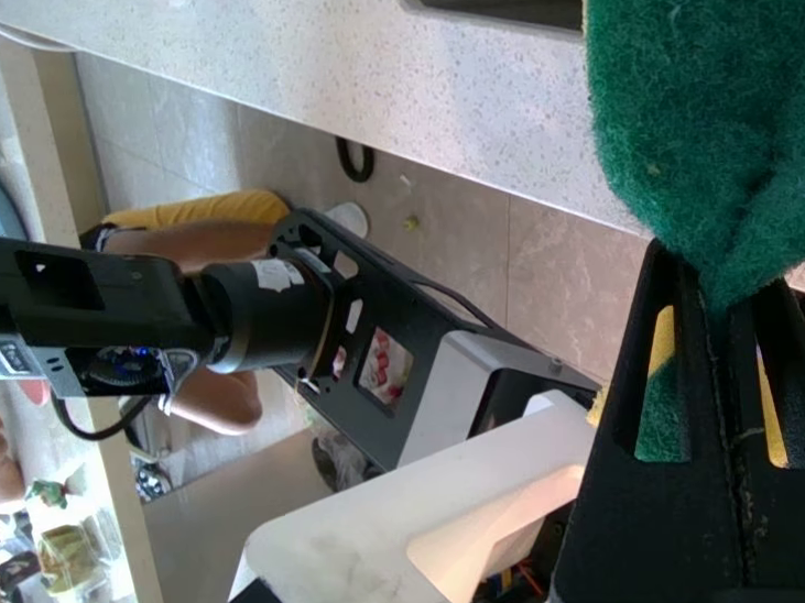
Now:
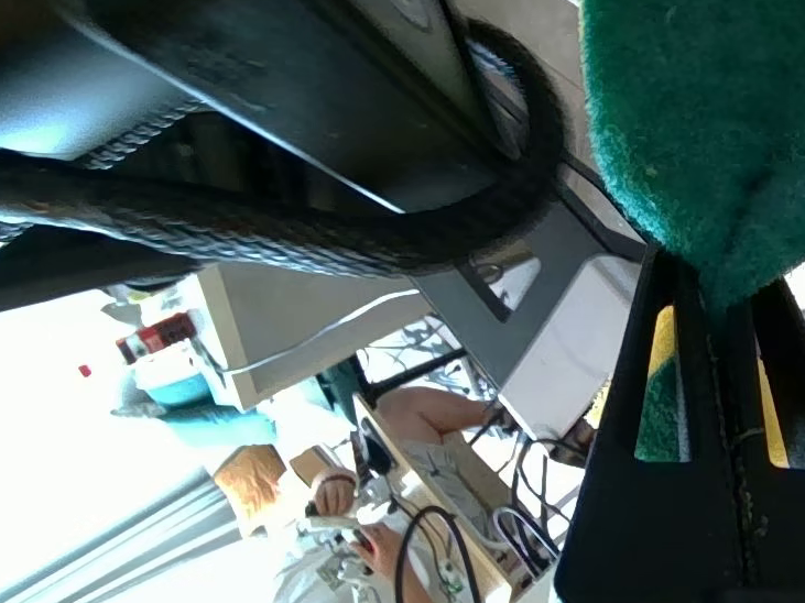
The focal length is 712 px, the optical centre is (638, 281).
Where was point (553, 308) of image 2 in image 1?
[425, 387]
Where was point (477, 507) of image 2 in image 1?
out of view
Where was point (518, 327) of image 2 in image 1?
[402, 414]
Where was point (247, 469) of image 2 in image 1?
out of view
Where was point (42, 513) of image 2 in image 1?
out of view
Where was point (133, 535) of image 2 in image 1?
out of view
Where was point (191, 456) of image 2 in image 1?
out of view
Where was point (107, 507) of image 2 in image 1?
out of view
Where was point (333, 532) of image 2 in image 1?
out of view
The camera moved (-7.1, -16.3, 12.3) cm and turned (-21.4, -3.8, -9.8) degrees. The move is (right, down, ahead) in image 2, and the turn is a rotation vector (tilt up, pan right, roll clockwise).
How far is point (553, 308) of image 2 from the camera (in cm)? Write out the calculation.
In image 1: (425, 387)
Lens distortion: small
With the camera's turn undone = (425, 387) rotated by (21.4, 3.8, 9.8) degrees = (480, 85)
Shift in y = 85 - 308 = -223 px
Pixels from centre = 85 - 281 = -196 px
Depth = (focal length · move down - pixels from centre · move ahead) / shift = (712 · (-16.3) - (-196) · 12.3) / (-223) = (-11605.6 - (-2410.8)) / (-223) = -9194.8 / (-223) = 41.2 cm
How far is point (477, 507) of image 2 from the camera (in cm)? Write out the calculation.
In image 1: out of view, so can't triangulate
Depth ≈ 183.6 cm
